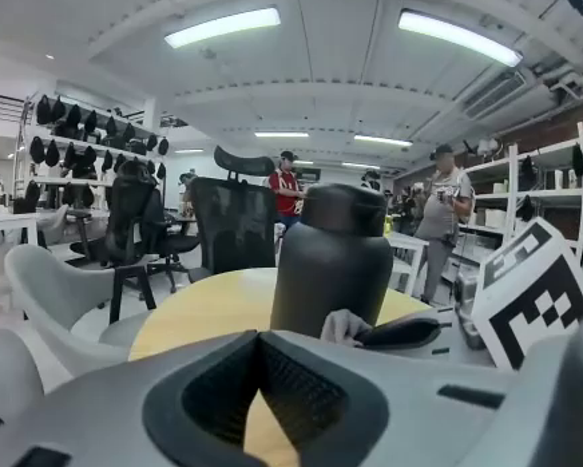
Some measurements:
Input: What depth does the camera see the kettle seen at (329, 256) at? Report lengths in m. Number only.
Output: 0.190
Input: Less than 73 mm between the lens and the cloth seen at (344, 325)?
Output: No.
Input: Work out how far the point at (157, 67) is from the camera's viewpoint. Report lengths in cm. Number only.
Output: 209.7
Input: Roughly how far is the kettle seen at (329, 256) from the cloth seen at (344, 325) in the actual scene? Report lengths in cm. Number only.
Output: 6.5
